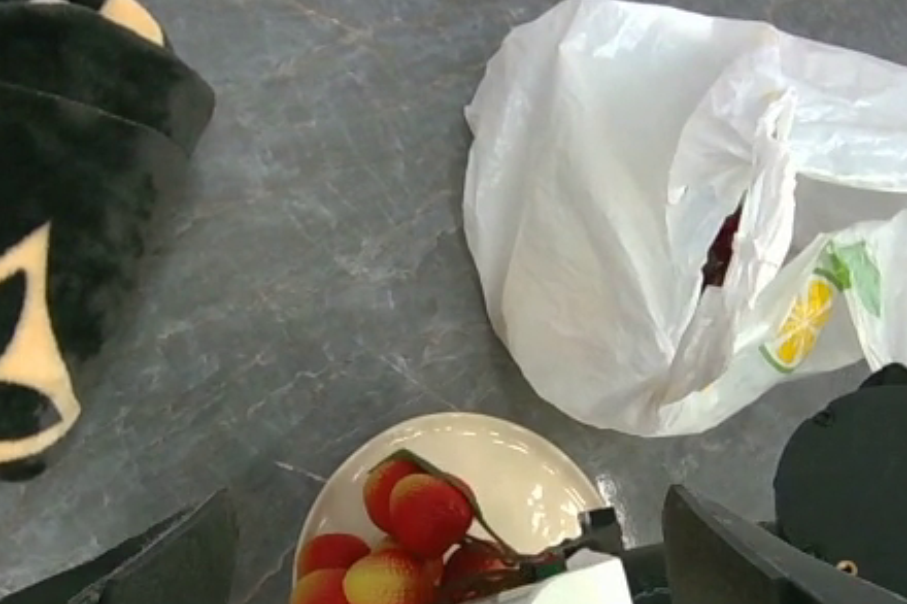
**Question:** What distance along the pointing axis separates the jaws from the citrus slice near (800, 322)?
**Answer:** The remaining forward travel before the fingers are even with the citrus slice near (800, 322) is 26.3 centimetres.

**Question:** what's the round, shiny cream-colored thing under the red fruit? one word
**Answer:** plate

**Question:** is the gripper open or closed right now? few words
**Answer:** open, jaws apart

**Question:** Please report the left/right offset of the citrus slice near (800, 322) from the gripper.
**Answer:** In the left-right direction, the citrus slice near (800, 322) is displaced from the claw by 20.7 centimetres to the right.

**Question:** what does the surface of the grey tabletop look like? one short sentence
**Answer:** It has a marble-like look with thin, pale veins.

